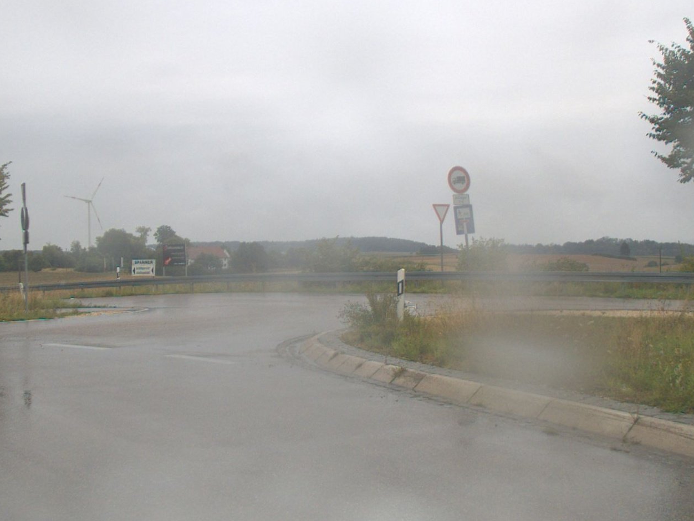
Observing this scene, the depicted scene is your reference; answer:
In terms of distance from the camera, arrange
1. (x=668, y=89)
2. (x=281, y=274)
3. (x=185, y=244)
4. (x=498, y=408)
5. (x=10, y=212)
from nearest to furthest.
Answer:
(x=498, y=408)
(x=668, y=89)
(x=10, y=212)
(x=281, y=274)
(x=185, y=244)

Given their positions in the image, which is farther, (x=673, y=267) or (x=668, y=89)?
(x=673, y=267)

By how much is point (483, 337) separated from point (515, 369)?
232cm

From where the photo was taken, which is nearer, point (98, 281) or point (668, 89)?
point (668, 89)

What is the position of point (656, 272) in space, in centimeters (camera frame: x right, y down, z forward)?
(967, 35, 2861)

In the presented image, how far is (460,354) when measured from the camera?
35.8ft

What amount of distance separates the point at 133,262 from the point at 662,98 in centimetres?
3057

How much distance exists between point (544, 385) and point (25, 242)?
726 inches

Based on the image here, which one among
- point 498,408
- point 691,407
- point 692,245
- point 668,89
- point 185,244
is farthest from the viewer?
point 185,244

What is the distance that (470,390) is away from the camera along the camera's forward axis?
912cm

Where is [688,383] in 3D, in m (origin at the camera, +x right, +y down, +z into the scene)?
(3.03, 1.04, 8.15)

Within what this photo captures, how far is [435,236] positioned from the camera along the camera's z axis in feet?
66.5

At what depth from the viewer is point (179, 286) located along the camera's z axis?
41661 millimetres

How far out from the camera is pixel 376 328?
13.8 m

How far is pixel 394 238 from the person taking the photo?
66.5 ft

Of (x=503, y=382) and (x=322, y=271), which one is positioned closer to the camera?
(x=503, y=382)

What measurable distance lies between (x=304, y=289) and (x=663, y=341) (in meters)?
25.8

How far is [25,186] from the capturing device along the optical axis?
956 inches

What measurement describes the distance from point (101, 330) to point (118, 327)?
3.55 ft

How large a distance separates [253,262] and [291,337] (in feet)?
89.7

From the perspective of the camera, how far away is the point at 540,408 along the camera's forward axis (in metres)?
8.25

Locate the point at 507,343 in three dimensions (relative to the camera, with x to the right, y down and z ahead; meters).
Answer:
(1.99, 0.98, 11.29)

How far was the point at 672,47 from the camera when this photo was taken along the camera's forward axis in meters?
15.7
